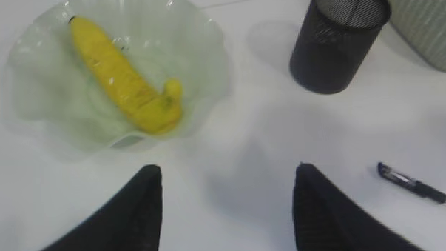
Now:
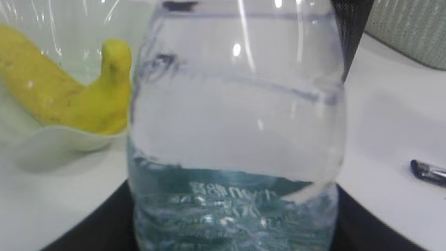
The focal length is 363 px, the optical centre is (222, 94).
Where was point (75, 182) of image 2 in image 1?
[142, 154]
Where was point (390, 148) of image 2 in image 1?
[369, 147]
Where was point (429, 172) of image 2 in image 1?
[389, 173]
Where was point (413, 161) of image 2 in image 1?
[379, 163]
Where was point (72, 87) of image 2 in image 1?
[140, 87]
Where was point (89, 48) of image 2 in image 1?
[149, 36]
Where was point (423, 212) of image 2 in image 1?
[375, 202]
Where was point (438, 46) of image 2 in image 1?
[444, 54]
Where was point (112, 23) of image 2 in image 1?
[167, 17]
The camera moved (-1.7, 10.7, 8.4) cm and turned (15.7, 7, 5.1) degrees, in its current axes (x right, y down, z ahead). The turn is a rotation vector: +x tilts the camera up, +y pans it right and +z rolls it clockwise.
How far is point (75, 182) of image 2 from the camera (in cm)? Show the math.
In image 1: (142, 154)
Lens distortion: small
With the camera's turn undone = (142, 154) rotated by (-15.7, -7, -5.1) degrees = (95, 279)
Shift in y = 279 − 182 = 97 px
Pixels from centre = 279 − 94 = 185 px
Depth = (focal length × move down − pixels from centre × move ahead) ÷ shift = (363 × 10.7 − 185 × 8.4) ÷ 97 = (3884.1 − 1554) ÷ 97 = 2330.1 ÷ 97 = 24.0 cm
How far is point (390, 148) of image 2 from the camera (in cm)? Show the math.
In image 1: (369, 147)
Lens distortion: small
With the camera's turn undone = (369, 147) rotated by (-15.7, -7, -5.1) degrees = (337, 238)
Shift in y = 238 − 148 = 90 px
Pixels from centre = 238 − 94 = 144 px
Depth = (focal length × move down − pixels from centre × move ahead) ÷ shift = (363 × 10.7 − 144 × 8.4) ÷ 90 = (3884.1 − 1209.6) ÷ 90 = 2674.5 ÷ 90 = 29.7 cm
